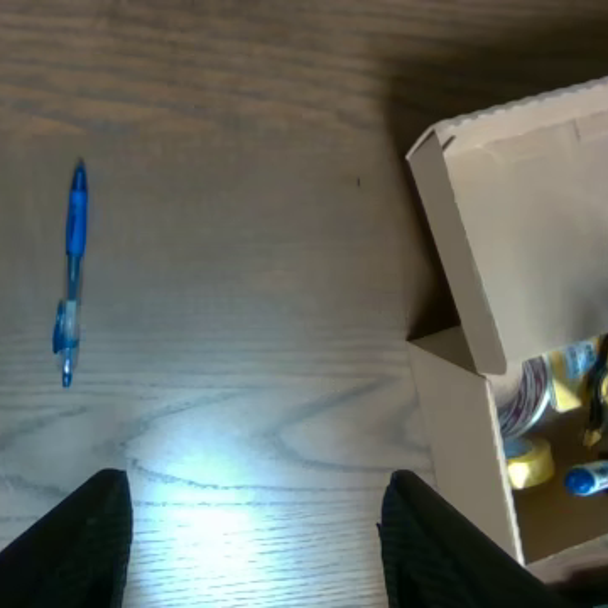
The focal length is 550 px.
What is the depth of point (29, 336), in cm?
36.0
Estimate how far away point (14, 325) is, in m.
0.358
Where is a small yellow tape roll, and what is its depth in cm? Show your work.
Pixel: (531, 466)
Edge pixels: (527, 440), (532, 486)
Size in pixels = √((532 - 527)² + (486 - 440)²) = 46 px
Real size ≈ 3.3 cm
Distance from the camera = focal length × real size / size in pixels = 550 × 3.3 / 46 = 39.5 cm
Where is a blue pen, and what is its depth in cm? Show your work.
Pixel: (66, 326)
Edge pixels: (62, 385), (77, 166)
Size in pixels = √((77 - 62)² + (385 - 166)²) = 220 px
Real size ≈ 14.4 cm
Distance from the camera = focal length × real size / size in pixels = 550 × 14.4 / 220 = 36.0 cm
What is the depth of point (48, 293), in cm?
35.8
